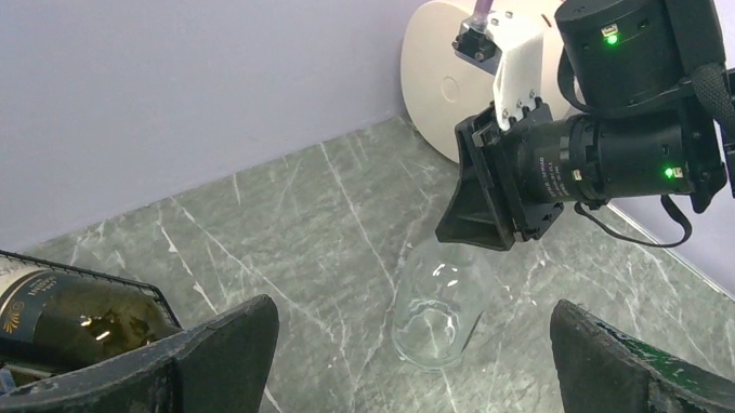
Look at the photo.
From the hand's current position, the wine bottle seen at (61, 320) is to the left.
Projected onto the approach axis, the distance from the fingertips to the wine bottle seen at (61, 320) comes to 88 millimeters.
